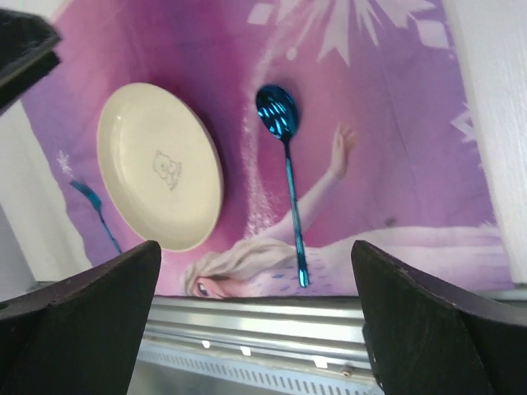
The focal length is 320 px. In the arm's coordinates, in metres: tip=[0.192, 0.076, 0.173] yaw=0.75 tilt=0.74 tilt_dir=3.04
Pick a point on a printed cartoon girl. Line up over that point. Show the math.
Printed cartoon girl: pixel (465, 257)
Where the gripper would land: (352, 171)
Error right in the image ≈ 0.097 m
Error up in the image ≈ -0.057 m
Image right, in the arm's axes = (cos(yaw), sin(yaw)) = (cos(0.75), sin(0.75)) = (0.732, 0.682)
Image up, in the arm's axes = (-sin(yaw), cos(yaw)) = (-0.682, 0.732)
Move = error right × image right + error up × image up = 0.097 × (0.732, 0.682) + (-0.057) × (-0.682, 0.732) = (0.110, 0.024) m
Goal = tip + move = (0.192, 0.076) + (0.110, 0.024) = (0.302, 0.100) m
Length of the move = √(0.110² + 0.024²) = 0.113 m
Already lined up (within 0.02 m)? 0.113 ≥ 0.02, so no
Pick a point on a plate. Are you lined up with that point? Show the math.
Plate: pixel (160, 164)
Where the gripper would land: (352, 171)
Error right in the image ≈ -0.231 m
Error up in the image ≈ -0.022 m (measured parallel to the ground, though from here the point appears above the landing spot)
Image right, in the arm's axes = (cos(yaw), sin(yaw)) = (cos(0.75), sin(0.75)) = (0.732, 0.682)
Image up, in the arm's axes = (-sin(yaw), cos(yaw)) = (-0.682, 0.732)
Move = error right × image right + error up × image up = -0.231 × (0.732, 0.682) + (-0.022) × (-0.682, 0.732) = (-0.154, -0.174) m
Goal = tip + move = (0.192, 0.076) + (-0.154, -0.174) = (0.038, -0.098) m
Length of the move = √((-0.154)² + (-0.174)²) = 0.232 m
Lined up (within 0.02 m)? 0.232 ≥ 0.02, so no
